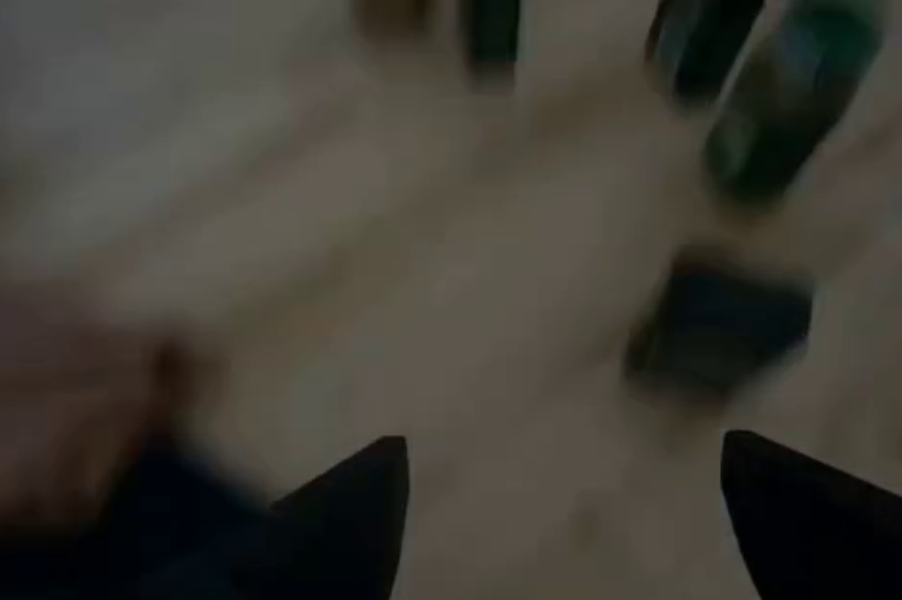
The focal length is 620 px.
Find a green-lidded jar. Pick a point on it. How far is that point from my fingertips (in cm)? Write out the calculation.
Where the fingertips would meet: pixel (568, 457), depth ≈ 11.0 cm
Green-lidded jar: pixel (805, 69), depth ≈ 26.9 cm
Forward = object depth - fingertip depth = 26.9 - 11.0 = 15.9 cm
Right of the fingertips ≈ 11.9 cm
Down from the fingertips ≈ -14.2 cm
Distance = sqrt(forward^2 + right^2 + down^2) = sqrt(15.9^2 + 11.9^2 + (-14.2)^2) = 24.4 cm
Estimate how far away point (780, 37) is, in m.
0.281
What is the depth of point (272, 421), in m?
0.303
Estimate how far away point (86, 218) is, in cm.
34.2
